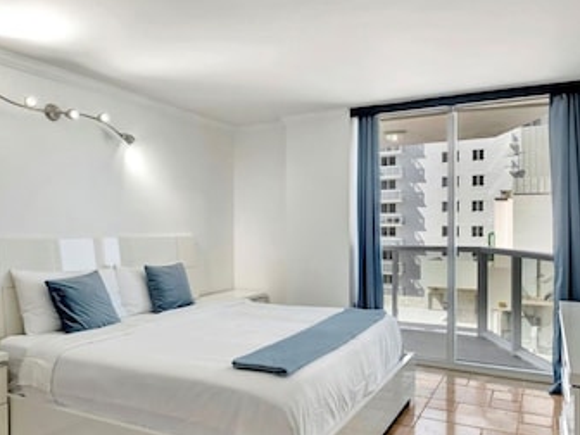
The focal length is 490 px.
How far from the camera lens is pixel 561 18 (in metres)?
2.78

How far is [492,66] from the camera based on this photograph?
3.62 meters

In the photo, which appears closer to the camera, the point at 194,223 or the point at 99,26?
the point at 99,26

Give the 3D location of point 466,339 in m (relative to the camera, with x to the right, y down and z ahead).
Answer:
(1.75, 1.21, 4.85)

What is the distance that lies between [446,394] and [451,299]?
98 centimetres

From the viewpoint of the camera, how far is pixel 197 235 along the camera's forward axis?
513 cm

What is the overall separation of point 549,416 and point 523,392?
0.50m

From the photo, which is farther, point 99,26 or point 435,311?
point 435,311

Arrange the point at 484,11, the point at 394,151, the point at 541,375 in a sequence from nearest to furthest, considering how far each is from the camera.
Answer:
the point at 484,11
the point at 541,375
the point at 394,151

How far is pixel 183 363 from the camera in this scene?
8.01 ft

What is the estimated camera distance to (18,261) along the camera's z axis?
3272mm

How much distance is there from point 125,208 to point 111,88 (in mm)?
1009

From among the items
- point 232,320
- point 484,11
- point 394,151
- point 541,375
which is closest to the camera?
point 484,11

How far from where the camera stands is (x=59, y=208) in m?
3.67

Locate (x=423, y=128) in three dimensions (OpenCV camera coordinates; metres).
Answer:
(1.32, -0.87, 4.87)

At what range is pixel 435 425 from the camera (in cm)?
332

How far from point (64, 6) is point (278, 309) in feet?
8.35

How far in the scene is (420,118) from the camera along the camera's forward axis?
485cm

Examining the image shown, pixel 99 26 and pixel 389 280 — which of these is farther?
pixel 389 280

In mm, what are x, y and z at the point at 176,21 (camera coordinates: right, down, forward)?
(-640, -1107, 2794)

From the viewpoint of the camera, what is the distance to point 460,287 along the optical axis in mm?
4711

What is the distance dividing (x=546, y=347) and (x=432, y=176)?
1.84m

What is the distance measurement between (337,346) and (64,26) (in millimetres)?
2404
